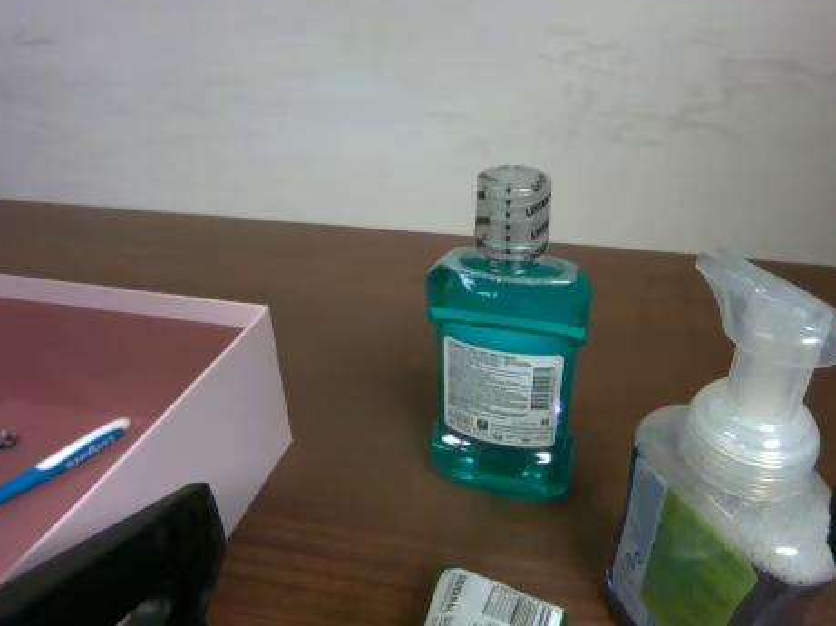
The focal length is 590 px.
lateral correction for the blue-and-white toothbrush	Left.
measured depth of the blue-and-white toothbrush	33.6 cm.
